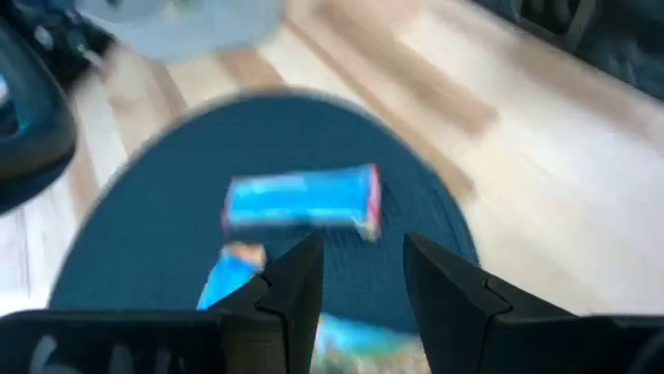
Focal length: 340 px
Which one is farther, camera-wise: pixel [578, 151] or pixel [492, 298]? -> pixel [578, 151]
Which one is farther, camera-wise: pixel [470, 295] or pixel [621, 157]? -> pixel [621, 157]
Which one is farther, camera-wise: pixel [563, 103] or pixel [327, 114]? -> pixel [327, 114]
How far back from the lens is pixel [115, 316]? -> 3.7 cm
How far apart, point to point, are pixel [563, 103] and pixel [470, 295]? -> 18.6 cm
